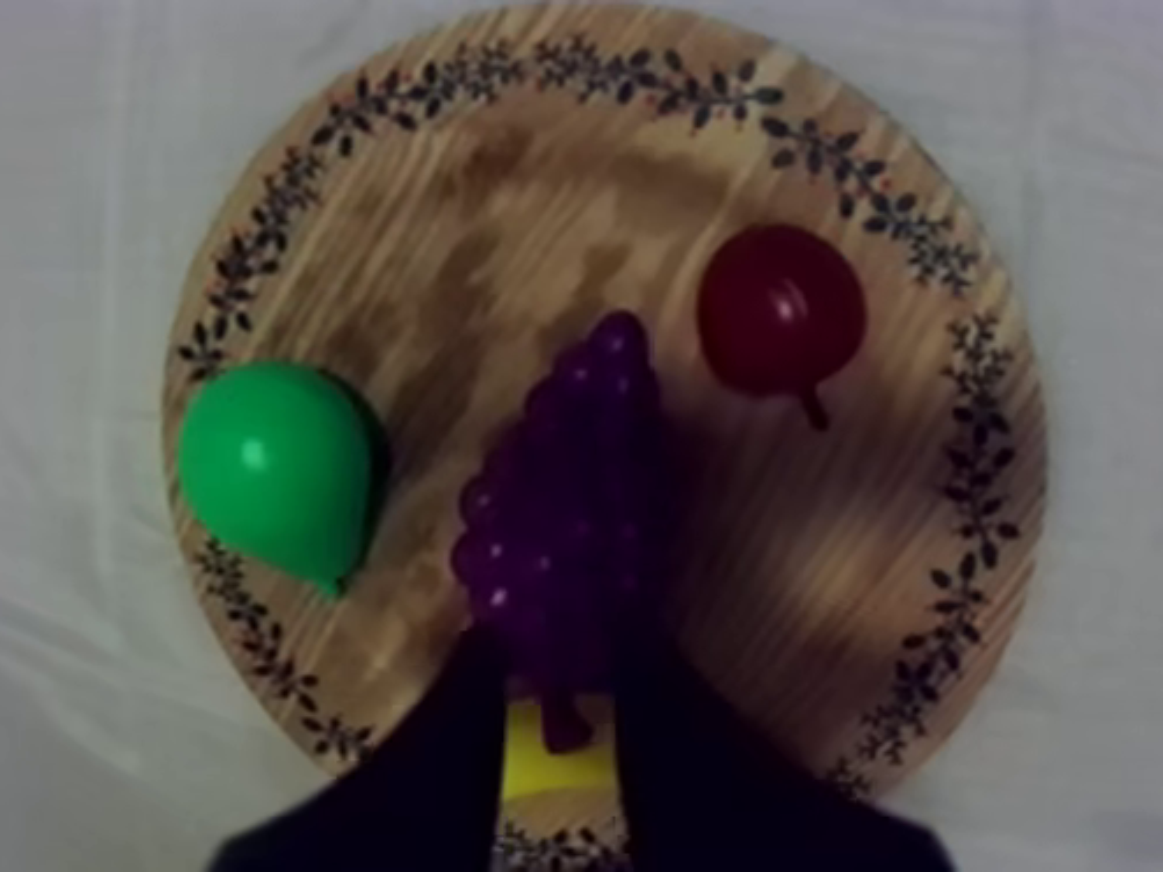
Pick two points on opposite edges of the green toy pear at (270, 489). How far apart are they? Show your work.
Real span ≈ 6.7 cm
Endpoints: (239, 552), (329, 374)
Span in pixels = sqrt((329 - 239)^2 + (552 - 374)^2) = 199 px
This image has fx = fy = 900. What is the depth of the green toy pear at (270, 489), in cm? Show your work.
Distance = focal length * real span / span in pixels = 900 * 6.7 / 199 = 30.3 cm
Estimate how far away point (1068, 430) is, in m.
0.26
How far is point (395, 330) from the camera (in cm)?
32.0
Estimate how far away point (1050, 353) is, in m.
0.26
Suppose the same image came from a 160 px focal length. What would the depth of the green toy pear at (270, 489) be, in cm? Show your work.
Distance = focal length * real span / span in pixels = 160 * 6.7 / 199 = 5.4 cm
